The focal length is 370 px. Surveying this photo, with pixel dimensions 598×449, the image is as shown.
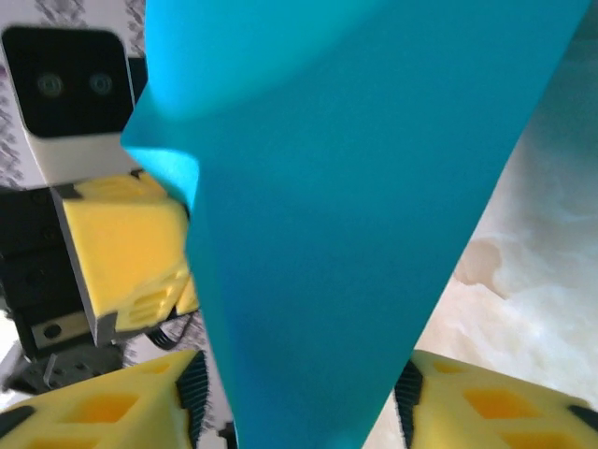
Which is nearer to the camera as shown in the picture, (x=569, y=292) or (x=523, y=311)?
(x=569, y=292)

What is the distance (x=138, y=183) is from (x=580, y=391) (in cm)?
18.3

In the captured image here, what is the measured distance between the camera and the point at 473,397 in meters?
0.070

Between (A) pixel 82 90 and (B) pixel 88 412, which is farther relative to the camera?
(A) pixel 82 90

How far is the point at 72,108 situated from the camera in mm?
145

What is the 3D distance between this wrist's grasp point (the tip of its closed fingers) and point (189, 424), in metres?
0.029

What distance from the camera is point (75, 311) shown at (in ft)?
0.505

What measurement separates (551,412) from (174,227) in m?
0.089

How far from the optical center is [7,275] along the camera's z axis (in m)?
0.137

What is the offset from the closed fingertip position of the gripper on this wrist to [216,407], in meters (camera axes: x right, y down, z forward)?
(-0.174, 0.339, 0.671)

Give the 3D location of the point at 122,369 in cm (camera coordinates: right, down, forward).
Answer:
(-3.8, 3.0, 7.8)

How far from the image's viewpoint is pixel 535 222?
15.4 centimetres

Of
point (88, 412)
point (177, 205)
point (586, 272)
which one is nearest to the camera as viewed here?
point (88, 412)

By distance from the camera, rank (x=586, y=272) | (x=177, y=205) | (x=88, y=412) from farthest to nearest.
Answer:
(x=586, y=272)
(x=177, y=205)
(x=88, y=412)

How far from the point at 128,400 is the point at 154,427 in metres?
0.010

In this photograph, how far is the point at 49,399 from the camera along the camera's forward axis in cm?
6.7

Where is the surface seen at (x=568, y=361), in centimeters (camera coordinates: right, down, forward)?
(10.8, 5.3, 14.6)

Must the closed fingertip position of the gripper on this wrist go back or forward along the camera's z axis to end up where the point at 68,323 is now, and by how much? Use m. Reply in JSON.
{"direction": "forward", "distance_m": 0.059}

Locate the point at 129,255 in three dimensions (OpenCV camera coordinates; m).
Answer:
(-0.046, 0.007, 0.099)

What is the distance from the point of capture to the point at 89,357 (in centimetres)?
23.6

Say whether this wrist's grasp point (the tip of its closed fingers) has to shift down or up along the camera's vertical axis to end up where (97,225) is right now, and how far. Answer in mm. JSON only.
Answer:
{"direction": "up", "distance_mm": 36}

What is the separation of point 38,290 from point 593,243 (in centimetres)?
21.0

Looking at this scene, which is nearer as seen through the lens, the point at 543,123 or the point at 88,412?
the point at 88,412

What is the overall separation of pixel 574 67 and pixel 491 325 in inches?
4.72

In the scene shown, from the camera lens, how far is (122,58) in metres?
0.153

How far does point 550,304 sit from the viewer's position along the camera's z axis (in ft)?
0.496

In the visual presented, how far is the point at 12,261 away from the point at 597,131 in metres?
0.218
